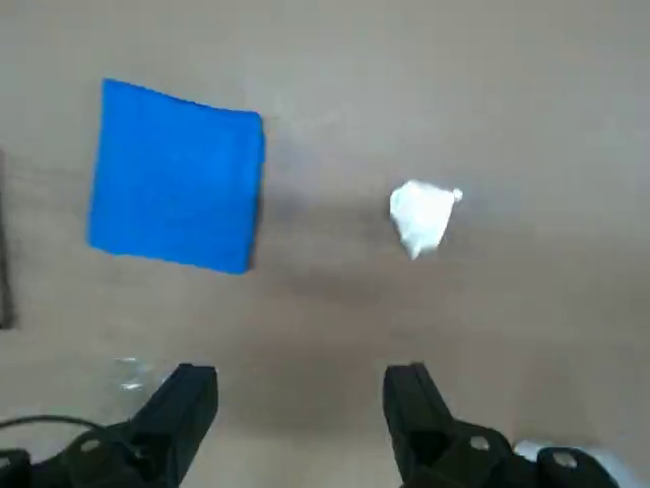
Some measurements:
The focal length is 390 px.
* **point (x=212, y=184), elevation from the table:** 1.3 inches
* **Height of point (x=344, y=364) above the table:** 0.0 inches
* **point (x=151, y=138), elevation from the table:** 1.4 inches
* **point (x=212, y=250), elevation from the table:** 1.4 inches
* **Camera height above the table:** 18.8 inches
